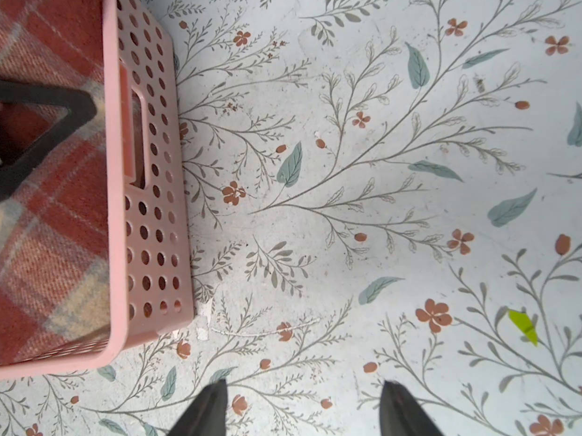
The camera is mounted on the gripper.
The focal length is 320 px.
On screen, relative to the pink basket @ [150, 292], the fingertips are lower.
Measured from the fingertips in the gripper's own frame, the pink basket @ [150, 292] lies 9.6 centimeters left, 3.1 centimeters down and 8.8 centimeters forward.
